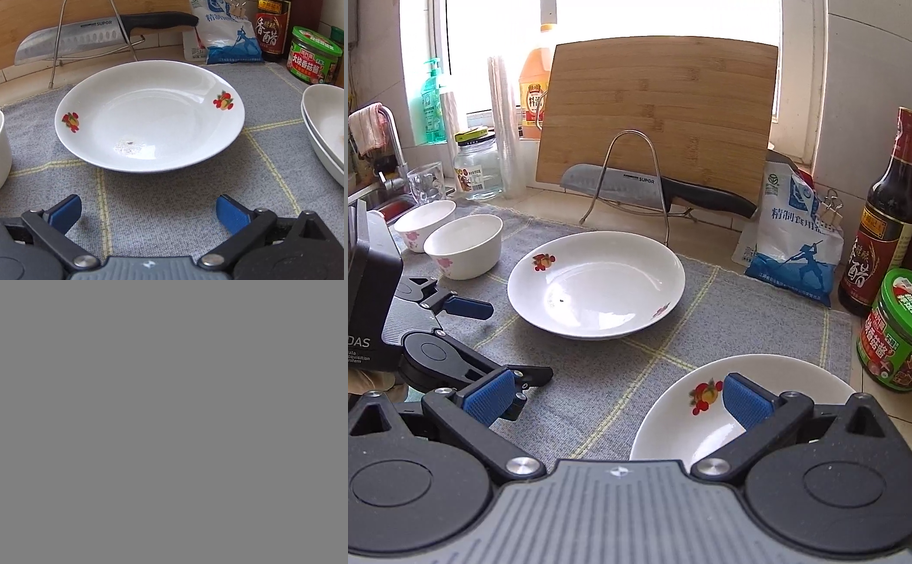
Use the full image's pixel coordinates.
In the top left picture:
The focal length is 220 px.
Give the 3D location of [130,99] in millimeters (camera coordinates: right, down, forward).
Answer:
(-48, -48, 249)

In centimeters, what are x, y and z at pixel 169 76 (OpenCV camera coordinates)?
(-0.3, -7.9, 26.3)

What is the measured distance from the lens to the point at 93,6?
26.8 centimetres

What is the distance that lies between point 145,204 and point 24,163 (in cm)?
13.1

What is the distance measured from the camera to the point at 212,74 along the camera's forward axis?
244 mm

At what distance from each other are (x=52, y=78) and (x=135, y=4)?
17.5 cm

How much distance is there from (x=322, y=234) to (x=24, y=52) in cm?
38.0

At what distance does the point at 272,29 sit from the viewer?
33.7 centimetres

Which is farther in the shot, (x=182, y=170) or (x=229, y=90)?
(x=229, y=90)

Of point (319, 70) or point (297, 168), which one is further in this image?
point (319, 70)

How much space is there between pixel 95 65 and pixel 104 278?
364 mm

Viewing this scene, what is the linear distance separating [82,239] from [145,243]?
0.045 metres

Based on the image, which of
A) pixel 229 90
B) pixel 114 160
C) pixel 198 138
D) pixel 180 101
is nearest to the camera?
pixel 114 160

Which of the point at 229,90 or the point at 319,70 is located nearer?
the point at 229,90

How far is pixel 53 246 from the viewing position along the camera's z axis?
61 mm

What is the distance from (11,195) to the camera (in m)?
0.152

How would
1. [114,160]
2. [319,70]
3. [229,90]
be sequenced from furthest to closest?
[319,70], [229,90], [114,160]

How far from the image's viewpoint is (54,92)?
0.281 metres

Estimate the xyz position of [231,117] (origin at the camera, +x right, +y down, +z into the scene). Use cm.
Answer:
(5.7, -2.1, 20.0)

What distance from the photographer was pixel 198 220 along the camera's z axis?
5.85 inches

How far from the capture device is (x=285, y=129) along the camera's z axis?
0.226m

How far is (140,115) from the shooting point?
23.2 centimetres

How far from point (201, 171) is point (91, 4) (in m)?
0.285
